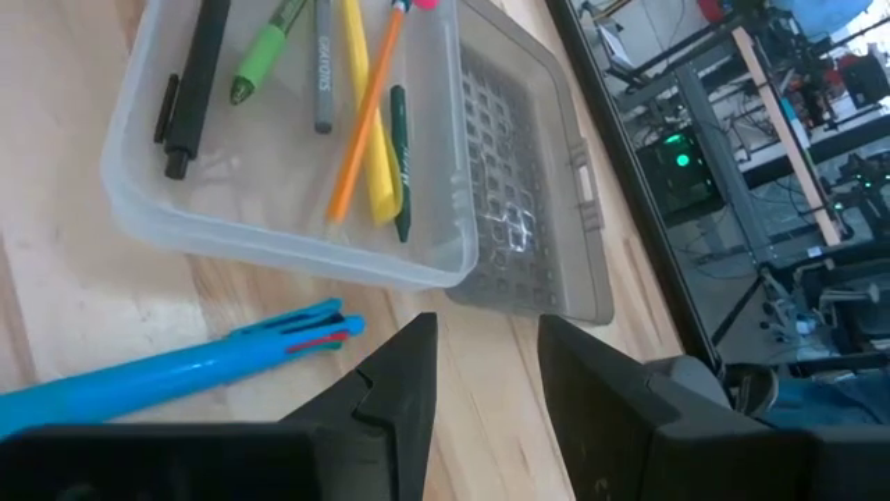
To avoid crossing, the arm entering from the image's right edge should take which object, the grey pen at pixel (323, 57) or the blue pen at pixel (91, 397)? the grey pen
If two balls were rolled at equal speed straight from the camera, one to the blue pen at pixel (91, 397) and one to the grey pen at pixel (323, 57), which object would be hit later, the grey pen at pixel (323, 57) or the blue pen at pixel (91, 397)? the grey pen
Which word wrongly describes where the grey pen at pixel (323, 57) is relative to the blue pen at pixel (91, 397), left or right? left
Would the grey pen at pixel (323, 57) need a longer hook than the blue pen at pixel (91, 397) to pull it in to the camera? yes
